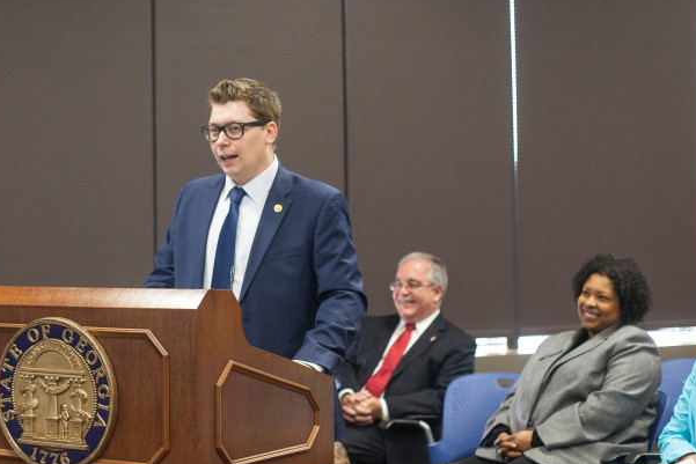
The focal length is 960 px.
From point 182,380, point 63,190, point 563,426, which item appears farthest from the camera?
point 63,190

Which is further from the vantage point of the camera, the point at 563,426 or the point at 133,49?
the point at 133,49

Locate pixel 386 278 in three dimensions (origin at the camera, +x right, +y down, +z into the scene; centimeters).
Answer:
(20, 24, 500)

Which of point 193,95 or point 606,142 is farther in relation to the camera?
point 606,142

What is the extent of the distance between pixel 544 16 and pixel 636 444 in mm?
2757

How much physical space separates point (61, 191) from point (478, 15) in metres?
2.46

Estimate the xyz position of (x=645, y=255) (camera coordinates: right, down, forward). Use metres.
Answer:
(1.75, 0.14, 5.66)

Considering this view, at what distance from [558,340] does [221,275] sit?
2.00 metres

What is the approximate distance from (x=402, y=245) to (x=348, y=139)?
63 cm

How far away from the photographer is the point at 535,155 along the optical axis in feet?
17.8

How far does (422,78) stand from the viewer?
5160mm

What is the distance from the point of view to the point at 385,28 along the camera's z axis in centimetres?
509

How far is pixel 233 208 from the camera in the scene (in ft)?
8.21

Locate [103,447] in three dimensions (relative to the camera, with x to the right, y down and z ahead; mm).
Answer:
(-481, 424, 1875)

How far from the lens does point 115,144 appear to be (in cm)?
448

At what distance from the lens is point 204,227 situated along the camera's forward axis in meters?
2.55

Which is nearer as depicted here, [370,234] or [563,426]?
[563,426]

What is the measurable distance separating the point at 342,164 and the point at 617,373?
1887 millimetres

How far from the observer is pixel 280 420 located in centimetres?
208

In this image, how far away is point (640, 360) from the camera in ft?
12.1

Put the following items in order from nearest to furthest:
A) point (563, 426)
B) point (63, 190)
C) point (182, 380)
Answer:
point (182, 380) < point (563, 426) < point (63, 190)

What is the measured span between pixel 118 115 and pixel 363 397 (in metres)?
1.75

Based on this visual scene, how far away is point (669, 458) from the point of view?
10.7ft
